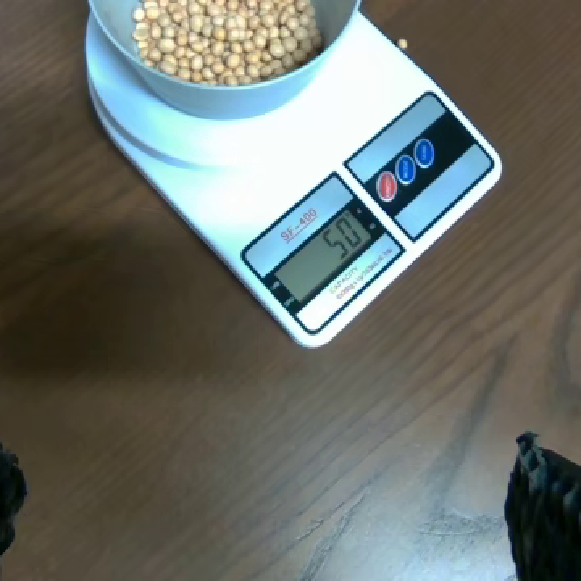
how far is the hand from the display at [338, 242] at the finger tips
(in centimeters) Approx. 18.6 cm.
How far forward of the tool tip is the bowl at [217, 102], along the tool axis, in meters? Approx. 0.170 m.
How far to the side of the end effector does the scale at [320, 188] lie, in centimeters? 2.7 cm right.
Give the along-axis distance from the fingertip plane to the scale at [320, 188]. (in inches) Approx. 7.7 in.
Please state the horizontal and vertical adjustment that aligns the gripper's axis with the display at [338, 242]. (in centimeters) 3.6 cm right, then 2.4 cm down.
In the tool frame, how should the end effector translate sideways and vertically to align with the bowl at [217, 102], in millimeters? 22 mm left, then 46 mm up.
